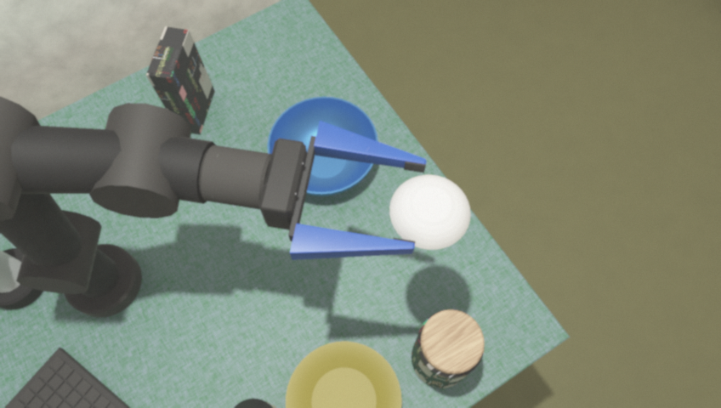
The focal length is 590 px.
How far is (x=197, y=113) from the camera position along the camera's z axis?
1004 millimetres

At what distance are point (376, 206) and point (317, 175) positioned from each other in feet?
0.372

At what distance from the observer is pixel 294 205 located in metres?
0.581

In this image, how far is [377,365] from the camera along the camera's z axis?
0.861 m

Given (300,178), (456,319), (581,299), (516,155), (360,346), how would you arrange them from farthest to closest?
(516,155)
(581,299)
(360,346)
(456,319)
(300,178)

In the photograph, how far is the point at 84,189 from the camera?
567 millimetres

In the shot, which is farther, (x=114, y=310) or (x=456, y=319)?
(x=114, y=310)

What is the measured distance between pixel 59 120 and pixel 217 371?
54.3cm

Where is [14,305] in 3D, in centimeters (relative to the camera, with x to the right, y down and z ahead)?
(-52.7, 15.5, 89.5)

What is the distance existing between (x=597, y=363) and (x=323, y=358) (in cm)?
88.8

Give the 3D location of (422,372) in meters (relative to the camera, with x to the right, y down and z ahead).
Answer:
(0.085, 0.233, 0.809)

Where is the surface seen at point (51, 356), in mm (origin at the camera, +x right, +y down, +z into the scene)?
(-459, 227, 872)

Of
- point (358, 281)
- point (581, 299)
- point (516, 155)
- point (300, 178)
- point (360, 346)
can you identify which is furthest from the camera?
point (516, 155)

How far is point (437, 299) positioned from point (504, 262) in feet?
0.411

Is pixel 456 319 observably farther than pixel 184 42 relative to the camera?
No

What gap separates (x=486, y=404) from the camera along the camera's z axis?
1.422m

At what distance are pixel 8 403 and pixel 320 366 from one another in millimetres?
452

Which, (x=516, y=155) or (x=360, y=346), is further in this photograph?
(x=516, y=155)

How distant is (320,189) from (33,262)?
42.7 centimetres

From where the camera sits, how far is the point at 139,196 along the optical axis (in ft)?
1.893

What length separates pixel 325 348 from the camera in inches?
34.20

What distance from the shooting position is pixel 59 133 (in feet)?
1.802

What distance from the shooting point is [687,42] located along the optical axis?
6.020 feet
